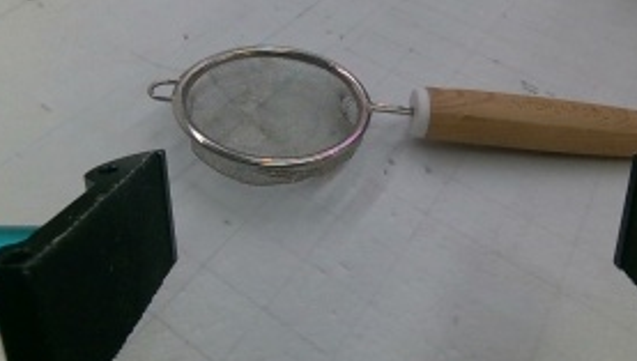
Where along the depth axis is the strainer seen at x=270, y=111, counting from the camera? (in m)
~0.193 m
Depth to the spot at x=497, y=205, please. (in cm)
~17.1 cm
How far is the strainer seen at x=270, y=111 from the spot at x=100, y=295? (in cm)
~12.9 cm
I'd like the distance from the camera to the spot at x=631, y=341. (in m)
~0.142 m
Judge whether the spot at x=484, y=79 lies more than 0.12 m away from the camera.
yes
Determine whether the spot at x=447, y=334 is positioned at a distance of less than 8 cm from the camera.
no
